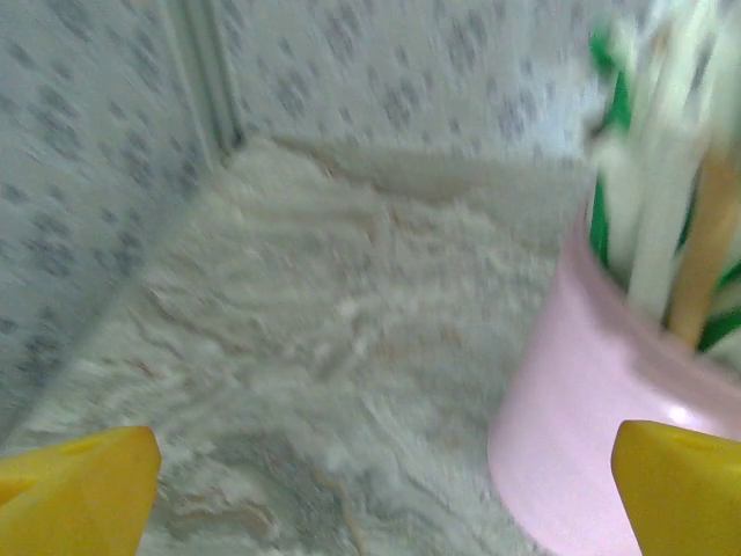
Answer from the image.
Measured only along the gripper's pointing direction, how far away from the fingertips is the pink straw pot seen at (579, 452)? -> 0.053 metres
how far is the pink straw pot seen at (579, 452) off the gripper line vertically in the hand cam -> Down: 0.056 metres
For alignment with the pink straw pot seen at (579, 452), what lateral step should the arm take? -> Right: 0.072 metres
